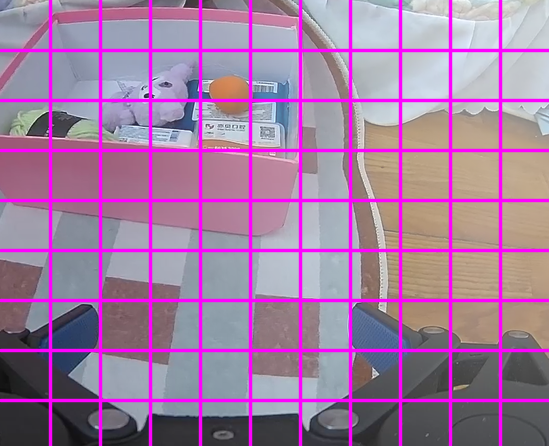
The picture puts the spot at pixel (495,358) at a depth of 7.7 cm.
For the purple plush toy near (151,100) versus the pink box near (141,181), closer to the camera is the pink box.
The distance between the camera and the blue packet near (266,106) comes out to 40.1 cm.
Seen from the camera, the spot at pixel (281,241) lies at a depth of 35.5 cm.
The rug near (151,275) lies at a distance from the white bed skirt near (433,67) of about 36.9 cm.
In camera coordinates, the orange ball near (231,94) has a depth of 38.0 cm.
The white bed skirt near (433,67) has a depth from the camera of 38.8 cm.
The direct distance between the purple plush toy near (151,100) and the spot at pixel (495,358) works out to 36.9 cm.
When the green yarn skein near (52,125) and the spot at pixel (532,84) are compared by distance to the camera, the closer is the green yarn skein near (52,125).
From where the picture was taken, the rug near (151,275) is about 32.0 cm away.
